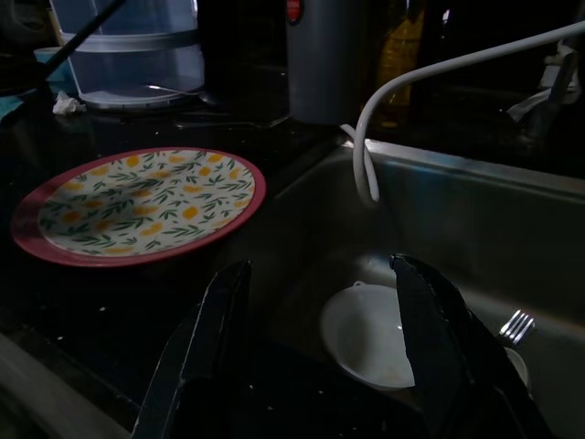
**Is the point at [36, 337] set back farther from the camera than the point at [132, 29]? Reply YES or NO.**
NO.

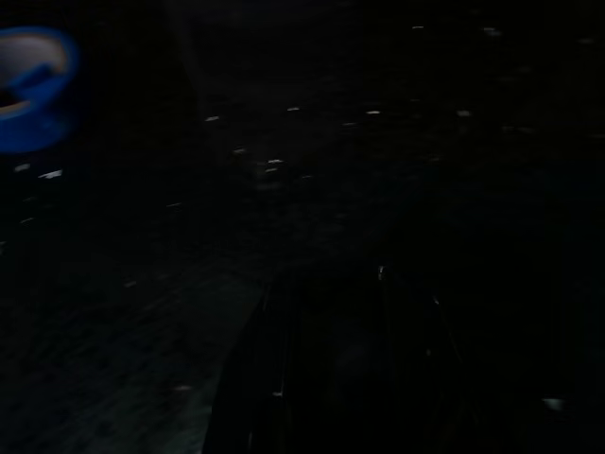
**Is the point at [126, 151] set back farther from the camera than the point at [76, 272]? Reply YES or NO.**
YES.

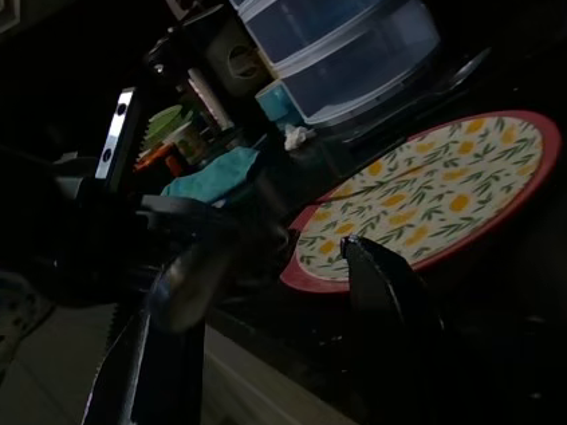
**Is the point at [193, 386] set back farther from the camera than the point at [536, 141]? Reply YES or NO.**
NO.

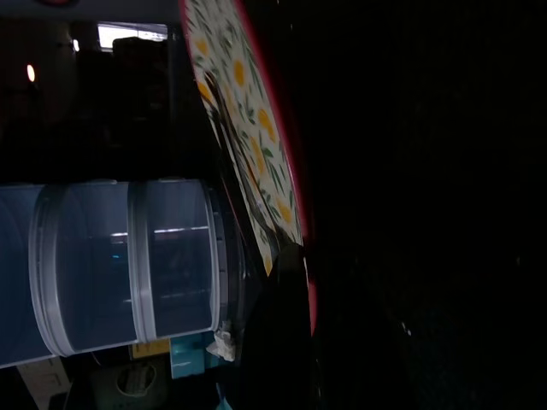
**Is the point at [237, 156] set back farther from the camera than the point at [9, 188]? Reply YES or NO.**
NO.

